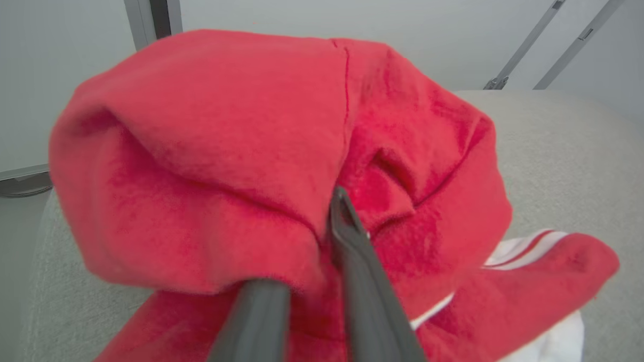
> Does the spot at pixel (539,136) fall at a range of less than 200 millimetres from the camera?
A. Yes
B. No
B. No
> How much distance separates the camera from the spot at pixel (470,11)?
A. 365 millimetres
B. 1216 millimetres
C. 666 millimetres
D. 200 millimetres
C. 666 millimetres
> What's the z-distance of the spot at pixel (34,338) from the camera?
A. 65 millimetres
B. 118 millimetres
B. 118 millimetres
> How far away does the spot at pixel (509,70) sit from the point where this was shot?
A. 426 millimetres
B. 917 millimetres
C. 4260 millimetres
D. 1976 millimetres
B. 917 millimetres
